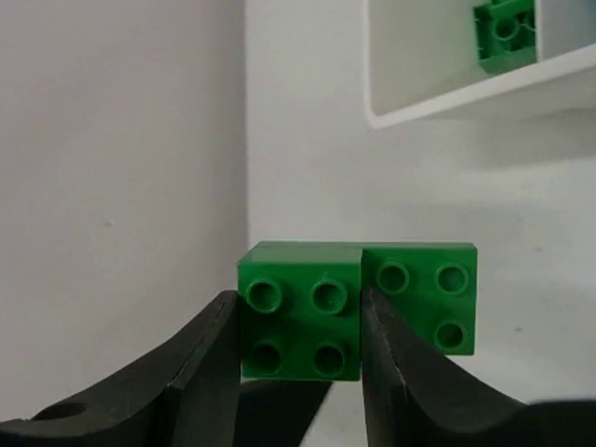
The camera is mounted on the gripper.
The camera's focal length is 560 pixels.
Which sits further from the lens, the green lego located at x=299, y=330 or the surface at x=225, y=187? The surface at x=225, y=187
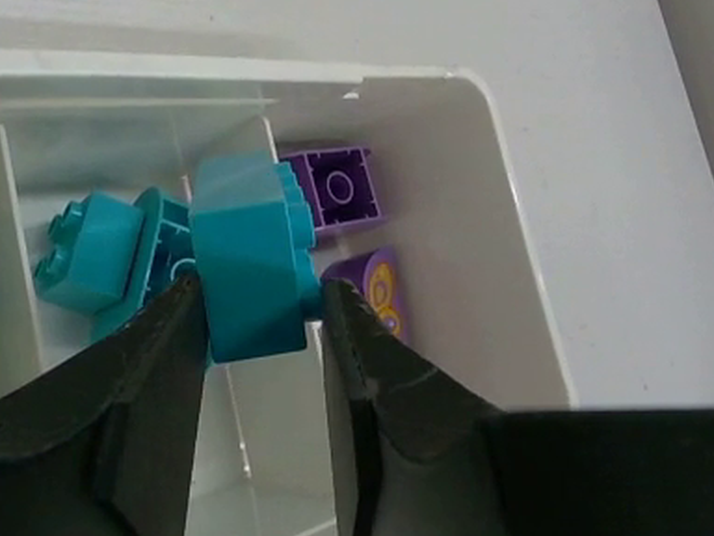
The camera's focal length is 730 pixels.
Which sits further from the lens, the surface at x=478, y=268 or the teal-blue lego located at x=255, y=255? The surface at x=478, y=268
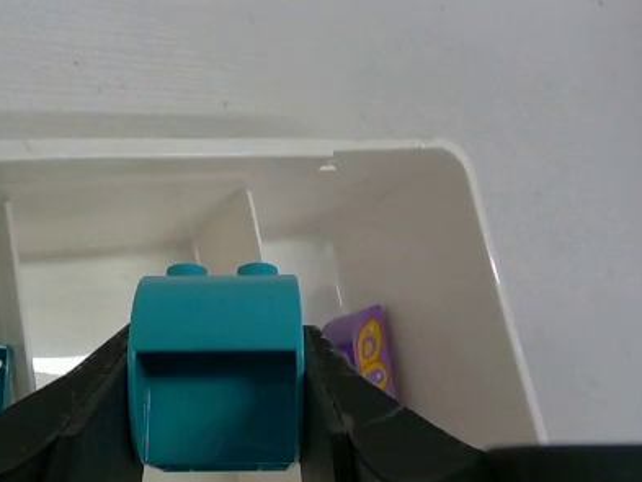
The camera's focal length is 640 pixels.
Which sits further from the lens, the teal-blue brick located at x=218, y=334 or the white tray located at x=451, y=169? The white tray
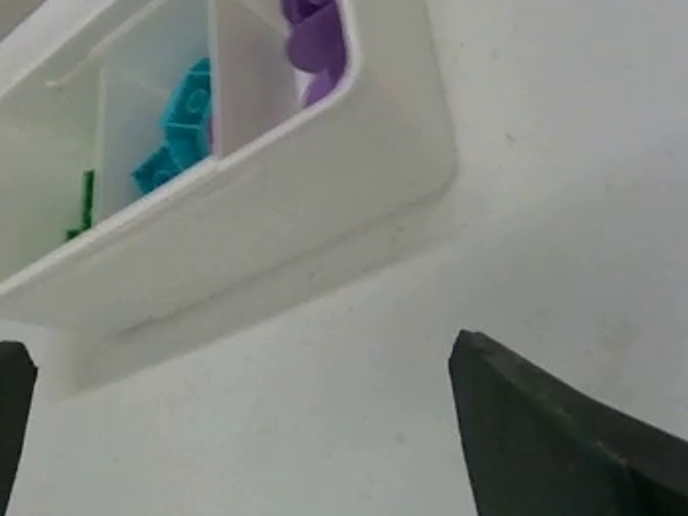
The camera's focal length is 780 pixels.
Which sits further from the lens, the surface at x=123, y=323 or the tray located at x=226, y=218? The surface at x=123, y=323
